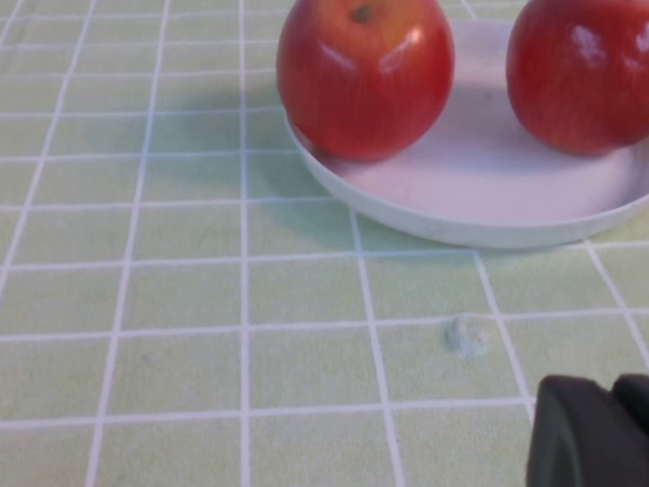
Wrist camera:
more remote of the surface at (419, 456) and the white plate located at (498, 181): The white plate located at (498, 181)
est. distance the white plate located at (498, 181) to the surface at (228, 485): 19.3 centimeters
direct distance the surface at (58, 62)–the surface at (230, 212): 17.6 centimeters
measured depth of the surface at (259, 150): 38.4 centimeters
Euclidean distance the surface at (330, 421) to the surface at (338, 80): 14.3 centimeters
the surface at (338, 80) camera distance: 32.5 centimeters
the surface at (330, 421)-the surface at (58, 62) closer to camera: The surface at (330, 421)
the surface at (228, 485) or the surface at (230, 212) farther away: The surface at (230, 212)
